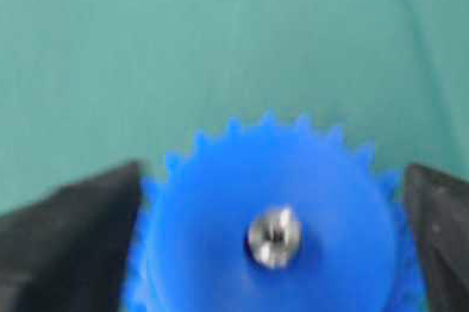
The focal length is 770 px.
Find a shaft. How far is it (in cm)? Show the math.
Pixel: (274, 238)
Endpoints: (273, 208), (273, 269)
Apparent size = 269 - 208 = 61 px
Actual size ≈ 1.4 cm
Distance from the camera = focal length * actual size / apparent size = 770 * 1.4 / 61 = 17.7 cm
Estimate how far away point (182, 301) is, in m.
0.175
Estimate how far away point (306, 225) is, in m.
0.181
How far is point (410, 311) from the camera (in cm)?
18.8
